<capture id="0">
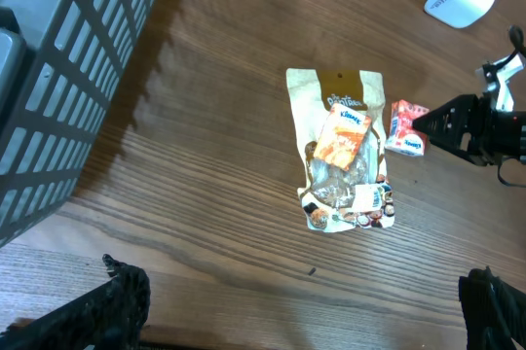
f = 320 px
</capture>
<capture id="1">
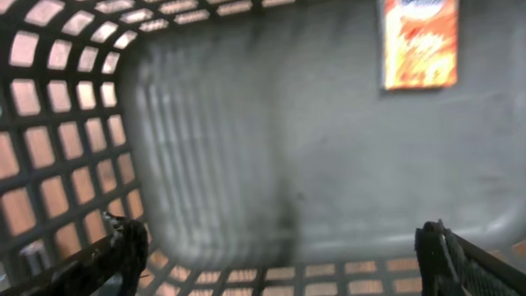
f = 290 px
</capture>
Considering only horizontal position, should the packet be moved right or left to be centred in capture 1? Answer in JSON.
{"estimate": "left"}
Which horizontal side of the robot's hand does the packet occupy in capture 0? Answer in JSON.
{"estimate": "right"}
